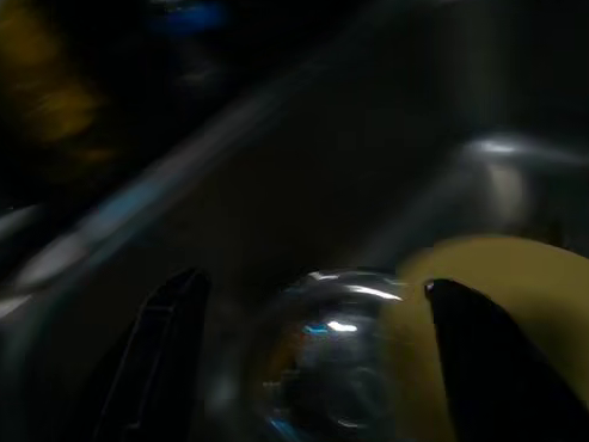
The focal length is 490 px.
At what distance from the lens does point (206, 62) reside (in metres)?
0.411

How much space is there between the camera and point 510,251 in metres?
0.363

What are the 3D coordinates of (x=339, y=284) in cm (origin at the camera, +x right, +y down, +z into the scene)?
(3.8, 5.4, 40.9)

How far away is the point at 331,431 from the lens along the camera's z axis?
34.0cm

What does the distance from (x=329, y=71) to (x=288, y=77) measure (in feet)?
0.112

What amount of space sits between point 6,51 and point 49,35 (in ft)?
0.107

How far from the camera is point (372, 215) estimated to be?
18.74 inches

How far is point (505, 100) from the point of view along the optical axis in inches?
18.32

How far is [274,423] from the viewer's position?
353 millimetres

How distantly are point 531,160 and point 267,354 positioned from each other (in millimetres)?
316

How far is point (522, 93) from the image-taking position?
454mm

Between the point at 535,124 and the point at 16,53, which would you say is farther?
the point at 535,124

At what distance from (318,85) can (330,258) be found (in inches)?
6.36

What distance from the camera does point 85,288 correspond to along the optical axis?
34.0 centimetres

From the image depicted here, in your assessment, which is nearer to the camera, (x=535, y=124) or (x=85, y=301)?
(x=85, y=301)

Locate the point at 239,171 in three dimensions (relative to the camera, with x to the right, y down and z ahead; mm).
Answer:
(-44, -40, 387)

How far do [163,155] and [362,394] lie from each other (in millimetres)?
236

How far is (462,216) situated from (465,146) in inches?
2.99

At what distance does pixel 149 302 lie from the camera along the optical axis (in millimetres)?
92

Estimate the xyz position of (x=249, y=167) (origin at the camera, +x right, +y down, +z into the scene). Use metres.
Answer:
(-0.037, -0.043, 0.390)

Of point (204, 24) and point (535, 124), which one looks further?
point (535, 124)
